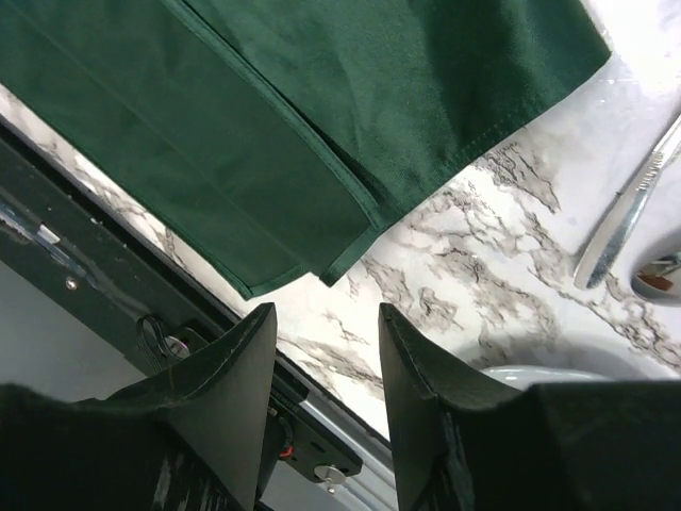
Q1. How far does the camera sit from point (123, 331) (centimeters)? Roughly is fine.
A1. 35 centimeters.

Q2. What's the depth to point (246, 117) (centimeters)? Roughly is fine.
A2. 20 centimeters.

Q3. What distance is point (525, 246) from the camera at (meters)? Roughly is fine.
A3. 0.20 meters.

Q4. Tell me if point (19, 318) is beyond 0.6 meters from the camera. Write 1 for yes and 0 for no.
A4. 0

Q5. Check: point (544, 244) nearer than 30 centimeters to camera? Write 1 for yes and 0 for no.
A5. 1

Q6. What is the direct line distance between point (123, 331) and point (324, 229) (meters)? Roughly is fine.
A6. 0.23 meters.

